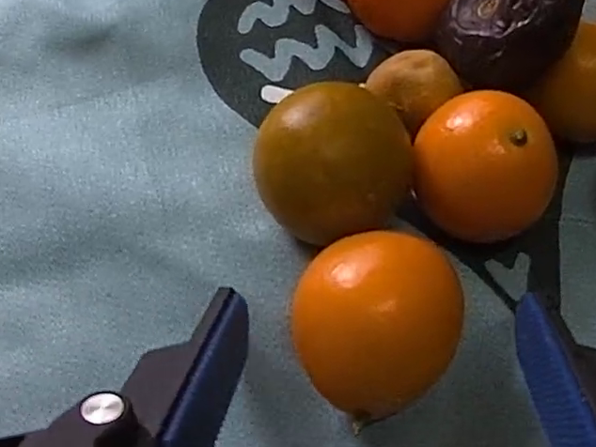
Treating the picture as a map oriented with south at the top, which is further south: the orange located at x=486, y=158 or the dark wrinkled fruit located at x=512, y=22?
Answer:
the dark wrinkled fruit
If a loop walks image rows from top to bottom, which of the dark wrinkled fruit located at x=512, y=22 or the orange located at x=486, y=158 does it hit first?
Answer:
the dark wrinkled fruit
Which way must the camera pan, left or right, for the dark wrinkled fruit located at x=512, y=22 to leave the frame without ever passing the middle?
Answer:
left
